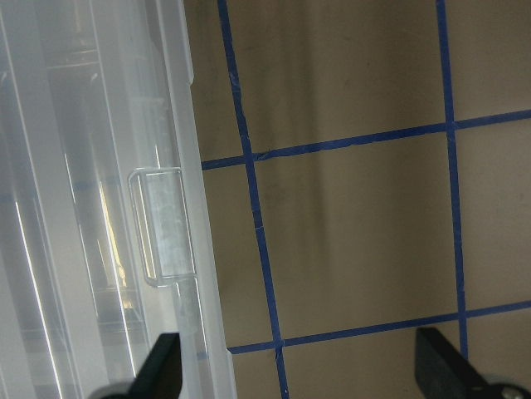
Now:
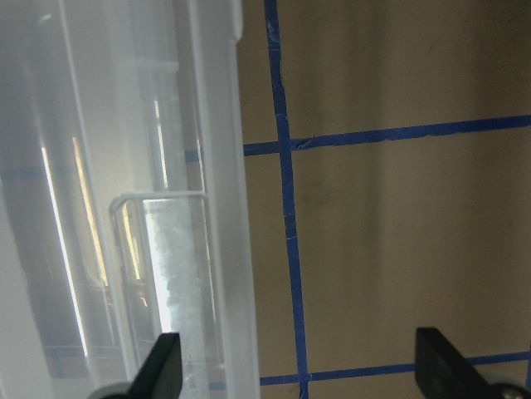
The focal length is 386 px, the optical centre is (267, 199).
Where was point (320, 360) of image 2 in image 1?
[290, 328]
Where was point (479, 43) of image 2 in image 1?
[381, 78]
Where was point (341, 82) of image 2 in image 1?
[285, 111]
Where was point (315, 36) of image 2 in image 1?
[264, 80]
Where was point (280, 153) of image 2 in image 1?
[245, 164]
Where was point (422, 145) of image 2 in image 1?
[349, 152]
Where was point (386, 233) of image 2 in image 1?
[330, 220]
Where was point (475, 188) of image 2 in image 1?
[393, 182]
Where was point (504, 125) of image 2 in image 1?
[407, 135]
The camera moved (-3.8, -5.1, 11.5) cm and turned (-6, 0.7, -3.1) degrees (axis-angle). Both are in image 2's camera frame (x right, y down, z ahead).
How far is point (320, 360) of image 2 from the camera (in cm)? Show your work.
Same point in image 1: (290, 328)
Lens distortion: small
With the camera's turn undone = (290, 328) rotated by (6, -0.7, 3.1) degrees = (279, 285)
Parallax in y = 285 − 360 = -75 px
Pixels from centre = 285 − 199 = 86 px
Depth = (focal length × move down − pixels from centre × move ahead) / parallax = (386 × (-5.1) − 86 × 11.5) / (-75) = (-1968.6 − 989) / (-75) = -2957.6 / (-75) = 39.4 cm
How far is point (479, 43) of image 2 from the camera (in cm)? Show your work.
Same point in image 1: (381, 78)
Lens distortion: small
With the camera's turn undone = (381, 78) rotated by (6, -0.7, 3.1) degrees = (388, 39)
Parallax in x = 388 − 479 = -91 px
Pixels from centre = 388 − 267 = 121 px
Depth = (focal length × move right − pixels from centre × move ahead) / parallax = (386 × (-3.8) − 121 × 11.5) / (-91) = (-1466.8 − 1391.5) / (-91) = -2858.3 / (-91) = 31.4 cm
